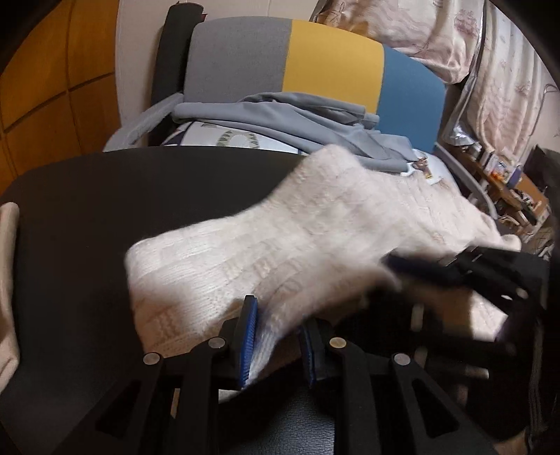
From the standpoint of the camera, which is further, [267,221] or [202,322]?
[267,221]

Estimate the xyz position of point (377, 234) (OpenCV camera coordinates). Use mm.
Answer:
(87, -7, 170)

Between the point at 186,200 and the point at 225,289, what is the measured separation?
0.432 feet

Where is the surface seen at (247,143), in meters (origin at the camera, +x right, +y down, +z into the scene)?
(-0.073, -0.257, 0.510)

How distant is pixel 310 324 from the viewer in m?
0.093

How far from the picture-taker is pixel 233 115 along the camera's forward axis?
1.779 ft

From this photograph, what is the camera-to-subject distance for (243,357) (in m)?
0.073

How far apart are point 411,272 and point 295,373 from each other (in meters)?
0.103

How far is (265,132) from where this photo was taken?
0.533m

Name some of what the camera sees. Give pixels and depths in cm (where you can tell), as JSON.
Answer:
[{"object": "dark table", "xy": [87, 217]}, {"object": "cream knit sweater", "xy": [280, 252], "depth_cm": 15.8}]

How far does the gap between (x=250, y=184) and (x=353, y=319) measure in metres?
0.188

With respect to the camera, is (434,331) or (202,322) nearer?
(434,331)

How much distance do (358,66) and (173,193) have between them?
0.816 metres

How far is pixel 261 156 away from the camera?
0.991 ft

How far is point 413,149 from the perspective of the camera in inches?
26.68

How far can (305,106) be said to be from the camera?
0.602m

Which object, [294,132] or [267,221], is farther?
[294,132]

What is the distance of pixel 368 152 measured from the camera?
55.4 cm
